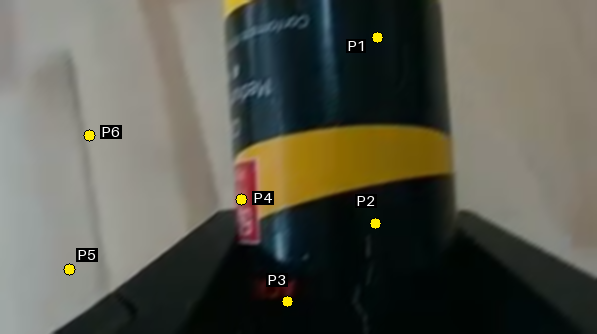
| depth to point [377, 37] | 8.5 cm. |
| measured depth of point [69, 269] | 21.6 cm. |
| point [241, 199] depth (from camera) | 9.1 cm. |
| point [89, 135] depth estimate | 23.4 cm. |
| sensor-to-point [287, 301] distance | 8.4 cm. |
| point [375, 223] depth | 8.3 cm. |
